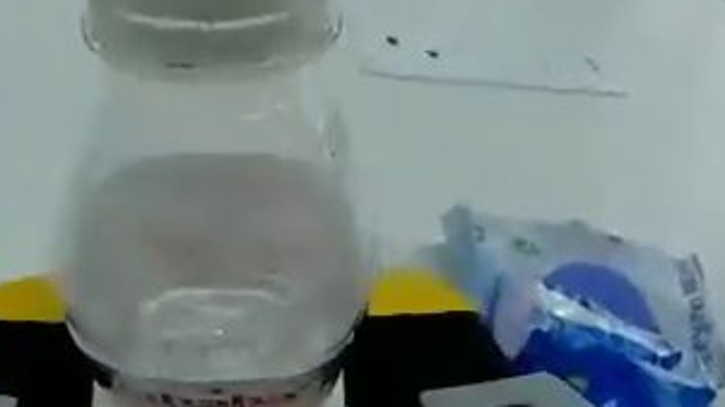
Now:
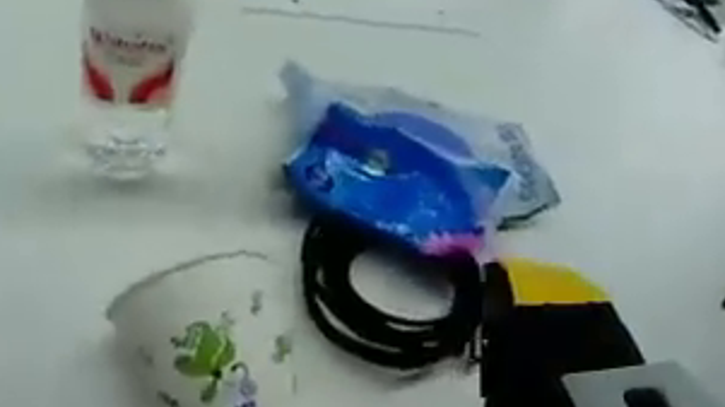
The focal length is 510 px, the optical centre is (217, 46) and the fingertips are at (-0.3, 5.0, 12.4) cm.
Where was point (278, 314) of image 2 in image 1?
out of view
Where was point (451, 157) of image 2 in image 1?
[654, 374]
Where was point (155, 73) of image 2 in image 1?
out of view
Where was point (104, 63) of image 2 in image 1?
out of view
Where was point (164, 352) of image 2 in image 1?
out of view
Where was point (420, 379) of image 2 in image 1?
out of view
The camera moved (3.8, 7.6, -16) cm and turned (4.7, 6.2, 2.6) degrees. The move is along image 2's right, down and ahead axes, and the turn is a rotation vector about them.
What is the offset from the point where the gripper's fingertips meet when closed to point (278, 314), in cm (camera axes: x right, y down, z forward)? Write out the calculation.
Same point in image 1: out of view, so can't triangulate
Estimated depth ≈ 18.6 cm
Right of the camera ≈ 2.5 cm
Down from the camera ≈ 10.9 cm
From the fingertips = (right, down, depth) - fingertips = (2.5, 10.9, 18.6) - (-0.3, 5.0, 12.4) = (2.8, 5.9, 6.2) cm
Would closing now pinch that exact spot? no
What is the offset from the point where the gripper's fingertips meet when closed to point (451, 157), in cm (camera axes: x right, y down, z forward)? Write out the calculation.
Same point in image 1: (654, 374)
Lens distortion: too large to triangulate
Estimated depth ≈ 29.5 cm
Right of the camera ≈ 14.9 cm
Down from the camera ≈ 7.1 cm
From the fingertips = (right, down, depth) - fingertips = (14.9, 7.1, 29.5) - (-0.3, 5.0, 12.4) = (15.2, 2.1, 17.1) cm
Would closing now pinch that exact spot? no
